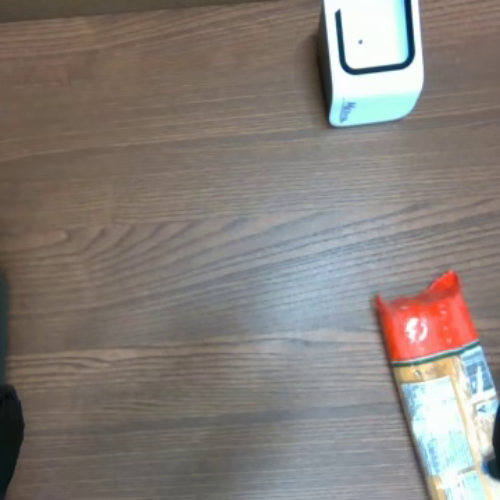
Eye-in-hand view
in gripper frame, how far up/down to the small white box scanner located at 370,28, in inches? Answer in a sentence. The up/down move of the end effector in its own frame that lines it up with the small white box scanner located at 370,28 is 3 inches up.
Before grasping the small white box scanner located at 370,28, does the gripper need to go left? No
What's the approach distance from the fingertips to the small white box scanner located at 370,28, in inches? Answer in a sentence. The axial distance from the jaws to the small white box scanner located at 370,28 is 16 inches.
